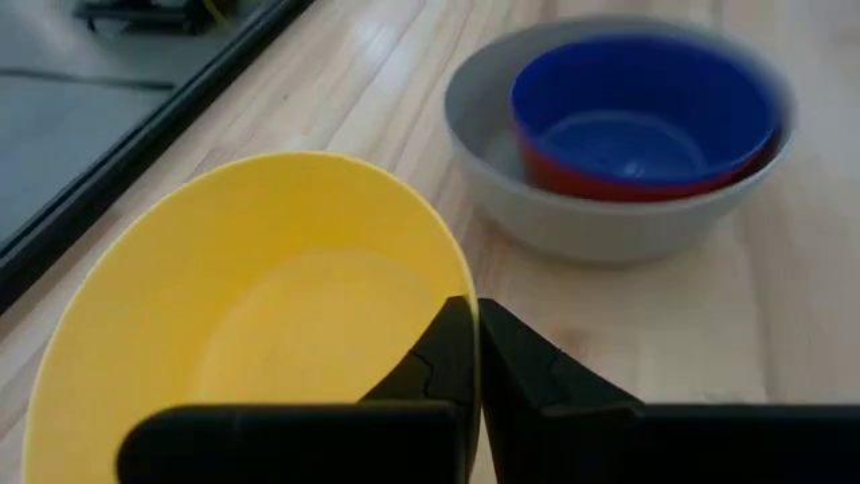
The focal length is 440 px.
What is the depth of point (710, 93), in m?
0.220
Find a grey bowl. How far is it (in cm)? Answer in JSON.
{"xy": [593, 230], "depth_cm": 17.5}
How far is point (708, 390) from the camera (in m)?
0.172
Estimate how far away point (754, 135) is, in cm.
19.0
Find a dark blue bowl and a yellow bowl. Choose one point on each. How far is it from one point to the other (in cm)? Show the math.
Dark blue bowl: at (647, 112), depth ~ 25.0 cm
Yellow bowl: at (261, 297), depth ~ 14.3 cm
Offset across the image ~ 20.3 cm
Depth offset = 25.0 - 14.3 = 10.7 cm
Distance = sqrt(offset across the image**2 + depth offset**2) = sqrt(20.3**2 + 10.7**2) = 22.9 cm
